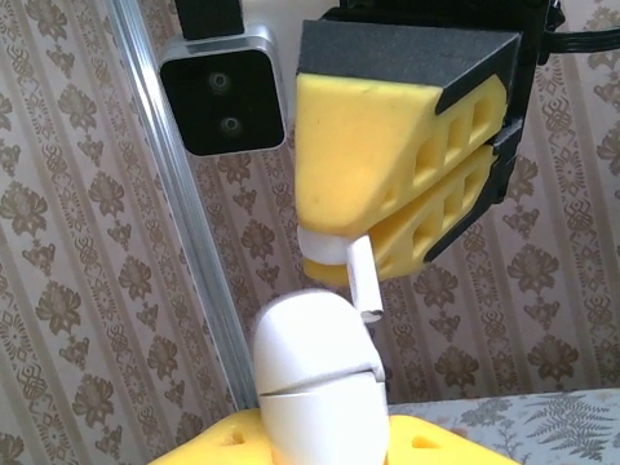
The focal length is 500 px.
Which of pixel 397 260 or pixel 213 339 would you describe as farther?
pixel 213 339

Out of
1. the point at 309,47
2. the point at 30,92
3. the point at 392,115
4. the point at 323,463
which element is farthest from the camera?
the point at 30,92

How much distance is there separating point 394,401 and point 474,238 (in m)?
0.31

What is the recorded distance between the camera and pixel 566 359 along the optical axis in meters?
0.70

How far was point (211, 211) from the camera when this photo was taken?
906mm

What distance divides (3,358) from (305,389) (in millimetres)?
646

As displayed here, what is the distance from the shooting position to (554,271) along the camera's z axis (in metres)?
0.68

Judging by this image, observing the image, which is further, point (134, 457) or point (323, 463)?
point (134, 457)

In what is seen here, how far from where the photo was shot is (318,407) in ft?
0.23

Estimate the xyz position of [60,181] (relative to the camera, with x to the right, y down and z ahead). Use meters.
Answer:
(-0.350, -0.071, 0.716)

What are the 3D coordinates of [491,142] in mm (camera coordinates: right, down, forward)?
(52, -25, 143)

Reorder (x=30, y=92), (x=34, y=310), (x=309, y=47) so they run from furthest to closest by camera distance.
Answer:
1. (x=30, y=92)
2. (x=34, y=310)
3. (x=309, y=47)

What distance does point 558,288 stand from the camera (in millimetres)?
684

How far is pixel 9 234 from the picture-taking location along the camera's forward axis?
63.5cm

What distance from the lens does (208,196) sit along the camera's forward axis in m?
0.90

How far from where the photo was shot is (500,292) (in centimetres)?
71.9

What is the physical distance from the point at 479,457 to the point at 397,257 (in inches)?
2.51

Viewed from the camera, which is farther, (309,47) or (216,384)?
(216,384)

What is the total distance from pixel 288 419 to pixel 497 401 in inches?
27.02

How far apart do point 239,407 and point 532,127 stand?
2.249 ft

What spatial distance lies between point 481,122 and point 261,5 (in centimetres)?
9.8

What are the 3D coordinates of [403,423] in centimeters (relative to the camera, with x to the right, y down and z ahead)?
(1.6, 3.2, 8.1)

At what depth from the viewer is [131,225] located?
2.661ft
